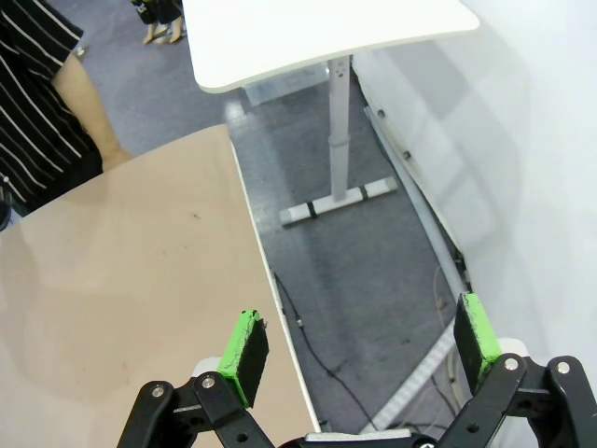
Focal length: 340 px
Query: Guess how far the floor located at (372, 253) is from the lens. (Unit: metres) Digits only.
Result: 1.153
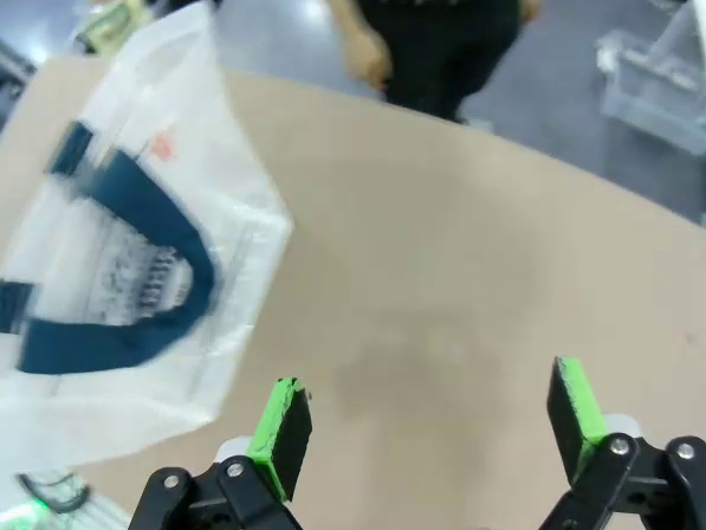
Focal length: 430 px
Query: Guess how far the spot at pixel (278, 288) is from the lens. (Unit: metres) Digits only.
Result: 0.457
